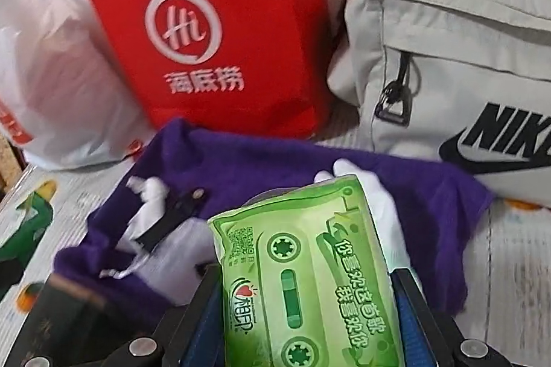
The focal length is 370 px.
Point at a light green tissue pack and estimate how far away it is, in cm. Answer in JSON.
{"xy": [312, 341], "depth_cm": 9.1}
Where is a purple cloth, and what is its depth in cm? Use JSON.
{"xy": [440, 202], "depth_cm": 29.7}
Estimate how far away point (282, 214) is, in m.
0.12
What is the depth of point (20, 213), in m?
0.42
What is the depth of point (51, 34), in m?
0.34
